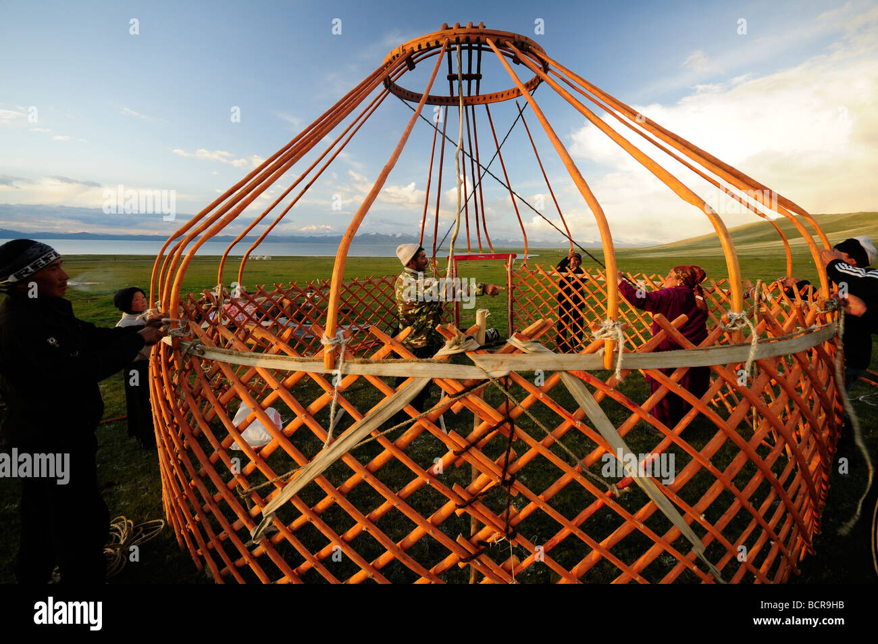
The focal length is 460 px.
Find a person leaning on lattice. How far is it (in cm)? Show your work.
Location: (426, 305)
Edge pixels: (419, 410), (422, 246)
Size in the image = √((422 − 419)² + (410 − 246)²) = 164 px
Actual size ≈ 167.0 cm
Distance = focal length × actual size / size in the image = 460 × 167.0 / 164 = 468.4 cm
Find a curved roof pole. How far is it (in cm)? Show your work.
Location: (588, 199)
Edge pixels: (509, 43), (612, 367)
Size in the image = √((612 − 509)² + (367 − 43)²) = 340 px
Actual size ≈ 173.3 cm
Distance = focal length × actual size / size in the image = 460 × 173.3 / 340 = 234.5 cm
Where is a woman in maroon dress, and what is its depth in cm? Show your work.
Location: (692, 330)
Edge pixels: (673, 268), (679, 419)
Size in the image = √((679 − 673)² + (419 − 268)²) = 151 px
Actual size ≈ 140.2 cm
Distance = focal length × actual size / size in the image = 460 × 140.2 / 151 = 427.1 cm
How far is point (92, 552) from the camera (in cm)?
274.5
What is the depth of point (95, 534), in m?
2.765
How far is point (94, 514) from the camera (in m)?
2.759
